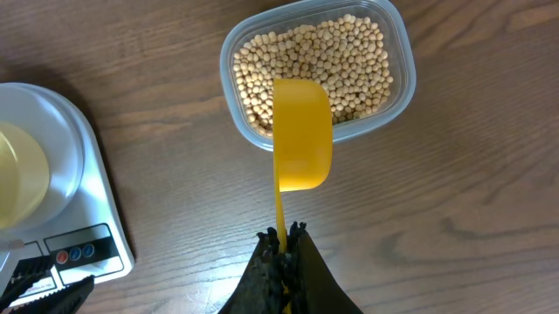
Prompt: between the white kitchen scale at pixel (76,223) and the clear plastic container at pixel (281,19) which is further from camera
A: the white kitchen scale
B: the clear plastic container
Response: A: the white kitchen scale

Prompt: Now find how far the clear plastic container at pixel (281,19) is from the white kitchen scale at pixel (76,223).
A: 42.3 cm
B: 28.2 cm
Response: B: 28.2 cm

